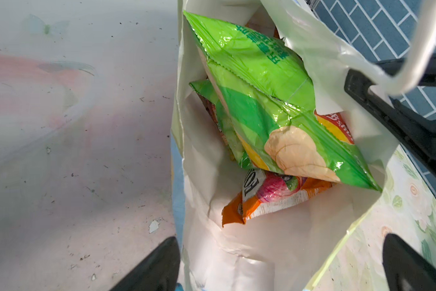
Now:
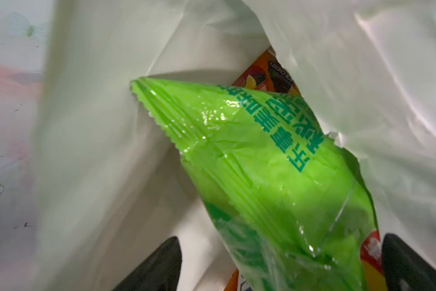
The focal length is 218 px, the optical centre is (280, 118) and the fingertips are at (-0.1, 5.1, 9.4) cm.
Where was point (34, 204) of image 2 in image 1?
[76, 160]
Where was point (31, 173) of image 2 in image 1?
[70, 138]
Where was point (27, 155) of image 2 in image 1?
[64, 125]
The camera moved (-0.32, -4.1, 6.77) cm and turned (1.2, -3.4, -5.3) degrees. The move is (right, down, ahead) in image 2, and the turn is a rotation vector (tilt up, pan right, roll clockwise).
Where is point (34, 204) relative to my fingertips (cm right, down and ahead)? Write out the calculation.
Match in image 1: (76, 160)
Lens distortion: small
With the camera's turn undone = (76, 160) rotated by (-1.2, 3.4, 5.3) degrees = (95, 145)
Shift in x = 95 - 34 = 61 px
Pixels from centre = 95 - 280 = -185 px
Depth = (focal length · move right - pixels from centre · move ahead) / shift = (218 · (-0.32) - (-185) · 6.77) / 61 = (-69.76 - (-1252.45)) / 61 = 1182.69 / 61 = 19.4 cm
Right of the camera ≈ -22.0 cm
Down from the camera ≈ 7.0 cm
From the fingertips = (right, down, depth) - fingertips = (-22.0, 7.0, 19.4) - (-0.1, 5.1, 9.4) = (-21.9, 1.9, 10.0) cm
Between the fingers? no
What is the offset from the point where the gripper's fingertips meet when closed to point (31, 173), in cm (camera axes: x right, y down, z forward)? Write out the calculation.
Match in image 1: (70, 138)
Lens distortion: small
With the camera's turn undone = (70, 138) rotated by (-1.2, 3.4, 5.3) degrees = (92, 124)
Shift in x = 92 - 31 = 61 px
Pixels from centre = 92 - 280 = -188 px
Depth = (focal length · move right - pixels from centre · move ahead) / shift = (218 · (-0.32) - (-188) · 6.77) / 61 = (-69.76 - (-1272.76)) / 61 = 1203 / 61 = 19.7 cm
Right of the camera ≈ -22.6 cm
Down from the camera ≈ 4.6 cm
From the fingertips = (right, down, depth) - fingertips = (-22.6, 4.6, 19.7) - (-0.1, 5.1, 9.4) = (-22.5, -0.5, 10.3) cm
Between the fingers? no
